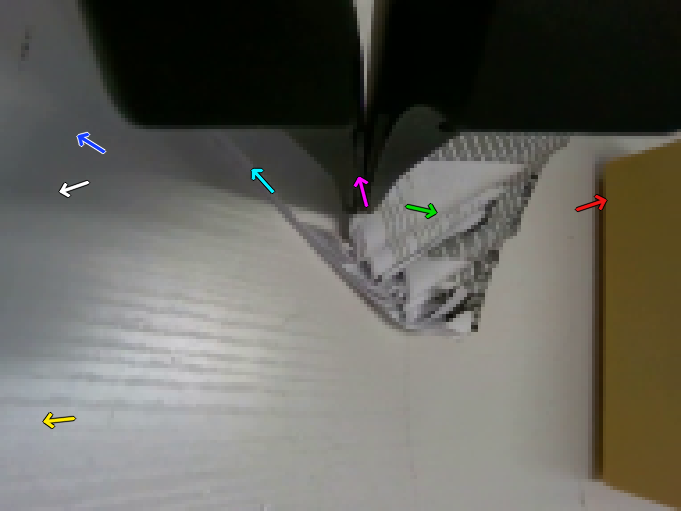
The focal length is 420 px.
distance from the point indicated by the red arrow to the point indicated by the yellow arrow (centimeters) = 30.8
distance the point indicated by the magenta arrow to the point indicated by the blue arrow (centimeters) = 7.7
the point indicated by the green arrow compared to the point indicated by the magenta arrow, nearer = point indicated by the magenta arrow
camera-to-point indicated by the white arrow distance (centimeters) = 10.9
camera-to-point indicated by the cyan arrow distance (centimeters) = 14.0
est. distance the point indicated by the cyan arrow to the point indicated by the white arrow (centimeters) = 5.6
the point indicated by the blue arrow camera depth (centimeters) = 11.3
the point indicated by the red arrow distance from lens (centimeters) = 27.1
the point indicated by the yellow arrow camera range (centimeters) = 10.1
